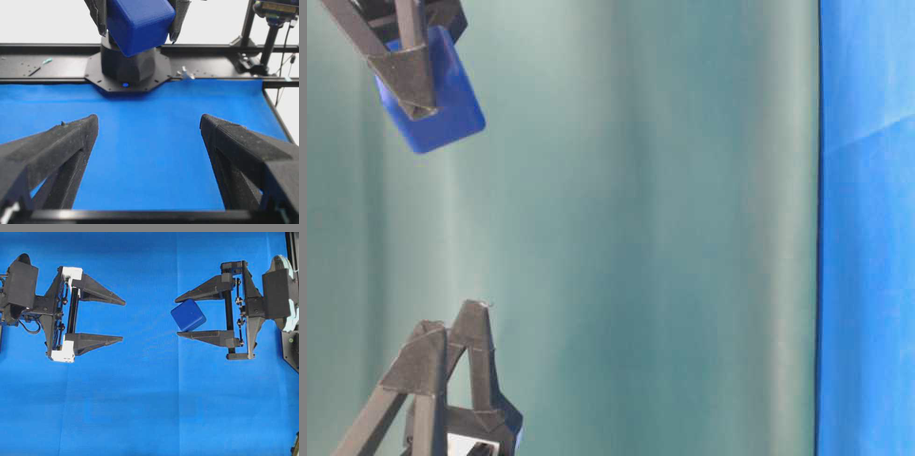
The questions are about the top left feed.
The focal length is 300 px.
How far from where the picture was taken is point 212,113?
0.62m

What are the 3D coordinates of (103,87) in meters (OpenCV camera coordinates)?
(-0.088, -0.048, 0.634)

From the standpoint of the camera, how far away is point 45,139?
116 mm

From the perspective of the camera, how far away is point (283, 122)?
594mm

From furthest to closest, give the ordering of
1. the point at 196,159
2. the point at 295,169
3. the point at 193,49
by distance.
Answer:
1. the point at 193,49
2. the point at 196,159
3. the point at 295,169

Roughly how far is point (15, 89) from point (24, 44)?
0.19 metres

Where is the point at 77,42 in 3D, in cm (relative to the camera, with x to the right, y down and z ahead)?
(-18.9, -19.2, 84.2)

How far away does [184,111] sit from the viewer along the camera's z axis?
618 mm

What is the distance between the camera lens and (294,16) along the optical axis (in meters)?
0.44

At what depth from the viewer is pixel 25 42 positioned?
80.2cm

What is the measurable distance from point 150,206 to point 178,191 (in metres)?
0.05

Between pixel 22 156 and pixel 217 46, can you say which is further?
pixel 217 46

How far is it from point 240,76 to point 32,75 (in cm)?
48.9

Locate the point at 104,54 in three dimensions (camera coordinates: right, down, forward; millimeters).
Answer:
(-87, -119, 640)

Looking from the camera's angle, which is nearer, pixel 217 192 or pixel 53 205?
pixel 53 205

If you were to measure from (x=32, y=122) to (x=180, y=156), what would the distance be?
293mm

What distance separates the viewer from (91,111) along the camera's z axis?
24.05 inches

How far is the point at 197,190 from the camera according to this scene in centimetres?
47.8

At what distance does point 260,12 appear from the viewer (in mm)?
441

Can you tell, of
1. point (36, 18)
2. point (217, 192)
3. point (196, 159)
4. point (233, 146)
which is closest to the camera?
point (233, 146)

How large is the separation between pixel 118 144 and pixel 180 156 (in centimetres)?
11.7

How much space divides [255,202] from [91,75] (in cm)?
58.0

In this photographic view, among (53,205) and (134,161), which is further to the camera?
(134,161)
